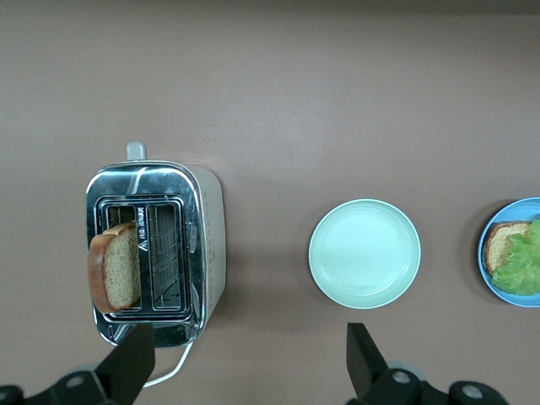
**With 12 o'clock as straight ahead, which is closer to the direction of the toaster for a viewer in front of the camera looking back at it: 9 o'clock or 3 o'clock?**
3 o'clock

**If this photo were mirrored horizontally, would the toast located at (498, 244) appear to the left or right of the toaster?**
left

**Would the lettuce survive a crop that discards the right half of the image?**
no

